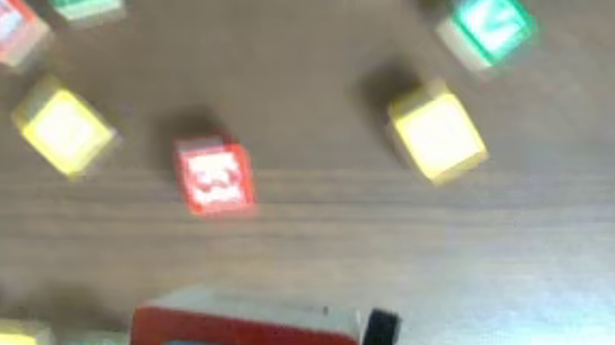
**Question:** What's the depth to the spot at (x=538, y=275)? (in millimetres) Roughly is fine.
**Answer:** 383 millimetres.

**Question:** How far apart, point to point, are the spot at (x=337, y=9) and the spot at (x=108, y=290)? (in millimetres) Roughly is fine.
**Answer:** 191 millimetres.

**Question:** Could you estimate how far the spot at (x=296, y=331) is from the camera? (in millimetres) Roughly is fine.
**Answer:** 84 millimetres.

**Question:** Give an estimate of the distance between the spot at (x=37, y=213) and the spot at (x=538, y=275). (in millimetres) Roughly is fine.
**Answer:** 264 millimetres.

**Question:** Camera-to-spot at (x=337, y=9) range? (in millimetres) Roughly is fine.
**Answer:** 368 millimetres.

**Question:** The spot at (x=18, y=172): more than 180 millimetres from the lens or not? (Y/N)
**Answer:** Y.

